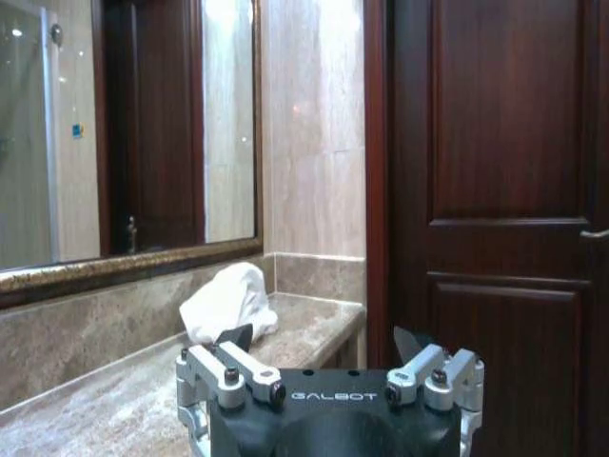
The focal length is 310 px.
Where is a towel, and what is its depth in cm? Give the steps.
Position in the image: (228, 303)
Edge pixels: (183, 322), (267, 294)
Size in the image = √((267 - 183)² + (322 - 294)²) = 89 px
Real size ≈ 22.5 cm
Depth = focal length × real size / size in the image = 310 × 22.5 / 89 = 78.4 cm
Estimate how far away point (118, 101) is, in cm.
175.5
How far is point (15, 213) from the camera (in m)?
1.91
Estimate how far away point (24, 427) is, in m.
0.49
